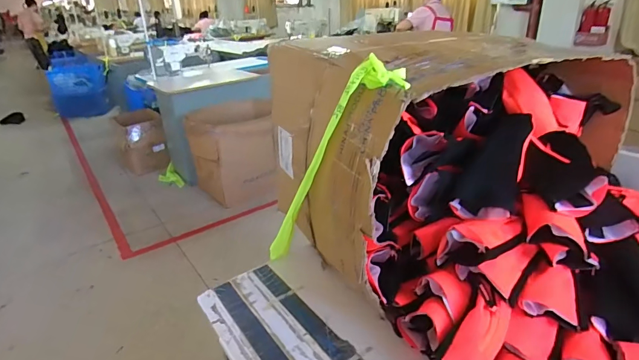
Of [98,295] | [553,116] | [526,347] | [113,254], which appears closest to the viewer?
[526,347]

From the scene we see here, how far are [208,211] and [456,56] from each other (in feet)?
7.201

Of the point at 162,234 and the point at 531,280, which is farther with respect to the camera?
the point at 162,234

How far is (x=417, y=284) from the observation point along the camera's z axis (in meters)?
0.630

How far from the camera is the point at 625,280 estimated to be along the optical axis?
645 mm

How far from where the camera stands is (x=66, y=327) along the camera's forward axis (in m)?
1.704

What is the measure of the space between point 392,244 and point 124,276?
6.134 feet

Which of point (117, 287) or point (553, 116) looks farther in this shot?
point (117, 287)

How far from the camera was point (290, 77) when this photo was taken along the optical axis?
78.5 cm

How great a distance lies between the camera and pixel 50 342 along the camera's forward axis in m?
1.626

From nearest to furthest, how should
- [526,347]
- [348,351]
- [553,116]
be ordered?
[526,347]
[348,351]
[553,116]

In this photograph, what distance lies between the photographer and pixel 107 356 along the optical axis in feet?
5.145

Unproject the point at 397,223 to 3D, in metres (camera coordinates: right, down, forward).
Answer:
(0.141, 0.078, 0.698)

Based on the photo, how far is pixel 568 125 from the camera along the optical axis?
780 mm

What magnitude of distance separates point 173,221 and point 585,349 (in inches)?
91.13

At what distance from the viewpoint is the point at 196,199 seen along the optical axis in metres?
2.683

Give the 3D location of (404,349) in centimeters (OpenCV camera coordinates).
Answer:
(14.4, 28.7, 65.6)

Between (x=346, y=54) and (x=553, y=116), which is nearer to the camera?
(x=346, y=54)

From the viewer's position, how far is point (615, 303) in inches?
25.26

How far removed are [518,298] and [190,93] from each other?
2550 mm

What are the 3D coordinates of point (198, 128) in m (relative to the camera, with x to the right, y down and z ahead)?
(-0.760, -0.320, 2.429)

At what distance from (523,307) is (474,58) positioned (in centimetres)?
39.5

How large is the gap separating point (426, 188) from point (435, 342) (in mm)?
242
